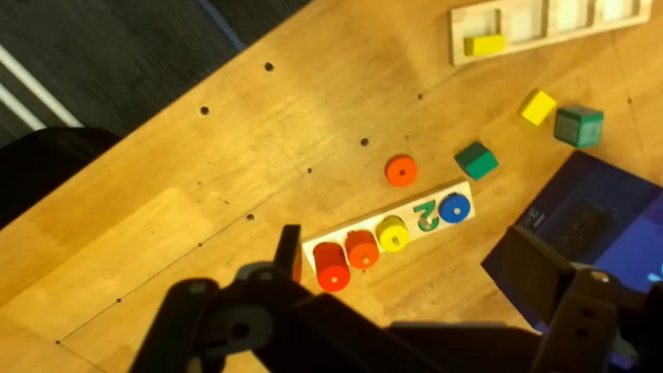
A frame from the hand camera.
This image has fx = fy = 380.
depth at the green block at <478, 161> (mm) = 424
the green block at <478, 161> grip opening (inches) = 1.4
